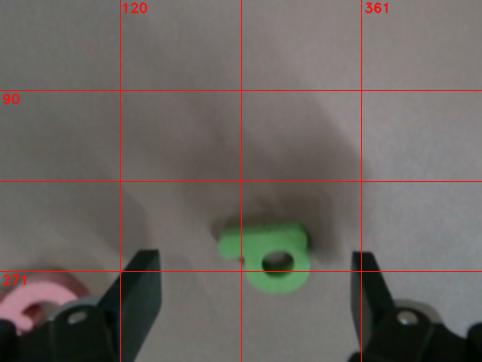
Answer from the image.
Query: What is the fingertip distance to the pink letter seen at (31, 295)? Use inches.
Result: 3.2 in.
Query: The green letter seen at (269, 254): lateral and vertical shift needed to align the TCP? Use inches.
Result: Right: 0.2 in, then up: 0.4 in.
